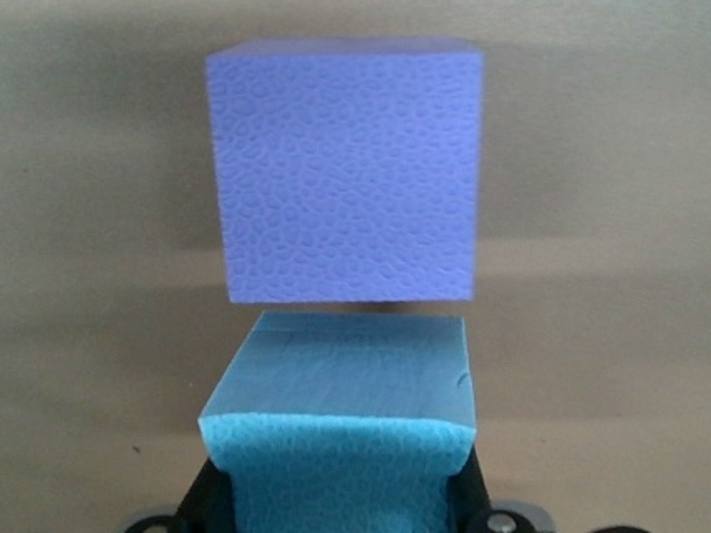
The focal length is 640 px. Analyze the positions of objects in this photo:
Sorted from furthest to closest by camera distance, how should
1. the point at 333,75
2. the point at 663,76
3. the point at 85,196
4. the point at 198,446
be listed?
the point at 198,446, the point at 85,196, the point at 663,76, the point at 333,75

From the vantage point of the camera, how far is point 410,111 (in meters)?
0.135

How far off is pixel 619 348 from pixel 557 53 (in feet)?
0.351

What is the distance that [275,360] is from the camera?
0.162 metres

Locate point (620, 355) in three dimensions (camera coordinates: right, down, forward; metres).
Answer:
(0.096, 0.032, 0.228)

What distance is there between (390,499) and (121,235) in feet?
0.420

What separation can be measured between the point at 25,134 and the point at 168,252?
0.057 metres

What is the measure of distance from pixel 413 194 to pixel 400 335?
0.160ft

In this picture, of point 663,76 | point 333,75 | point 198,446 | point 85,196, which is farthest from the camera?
point 198,446

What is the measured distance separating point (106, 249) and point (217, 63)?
108 mm

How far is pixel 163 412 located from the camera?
244 millimetres

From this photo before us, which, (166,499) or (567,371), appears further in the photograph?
(166,499)

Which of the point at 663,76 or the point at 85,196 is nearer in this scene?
the point at 663,76

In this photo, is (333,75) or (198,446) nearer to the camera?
(333,75)

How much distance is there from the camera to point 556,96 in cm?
19.2

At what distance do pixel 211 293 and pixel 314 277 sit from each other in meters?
0.084

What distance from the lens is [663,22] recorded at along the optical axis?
18.2 cm

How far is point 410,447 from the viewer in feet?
0.451

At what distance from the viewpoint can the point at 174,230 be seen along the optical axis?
215mm

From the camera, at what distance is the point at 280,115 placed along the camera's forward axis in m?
0.136

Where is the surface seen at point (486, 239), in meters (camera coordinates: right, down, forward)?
(0.044, -0.009, 0.212)

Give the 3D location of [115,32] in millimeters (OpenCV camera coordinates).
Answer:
(-71, -70, 190)

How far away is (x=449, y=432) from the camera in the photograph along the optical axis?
0.444 feet
